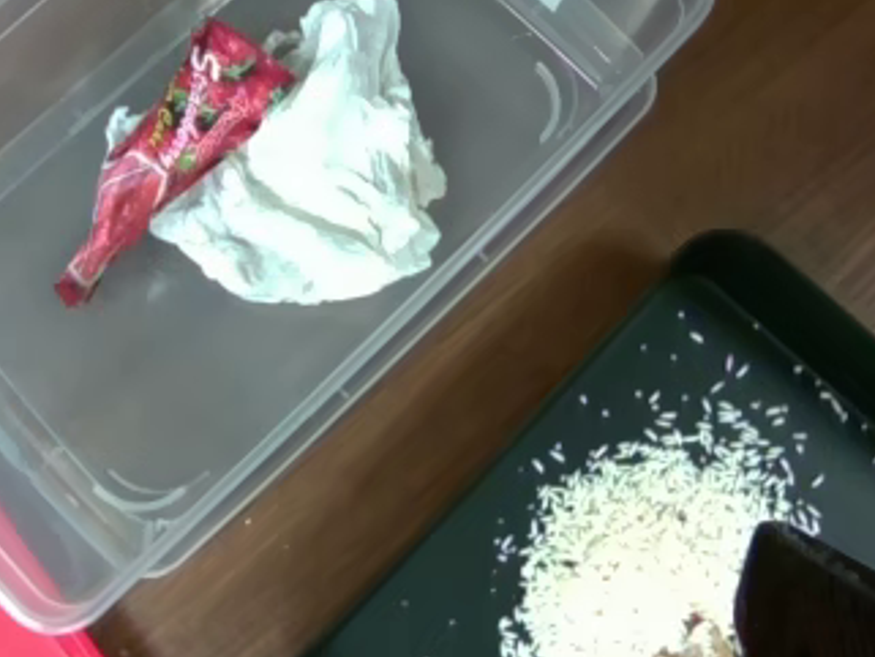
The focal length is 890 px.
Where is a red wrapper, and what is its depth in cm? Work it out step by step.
Pixel: (227, 85)
Endpoints: (58, 293), (254, 45)
Span in pixels = √((254 - 58)² + (293 - 45)²) = 316 px
Physical span ≈ 13.5 cm
Distance from the camera = focal length × physical span / span in pixels = 890 × 13.5 / 316 = 38.0 cm
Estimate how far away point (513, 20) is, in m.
0.421
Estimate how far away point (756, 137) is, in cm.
40.5
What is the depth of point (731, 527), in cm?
35.9
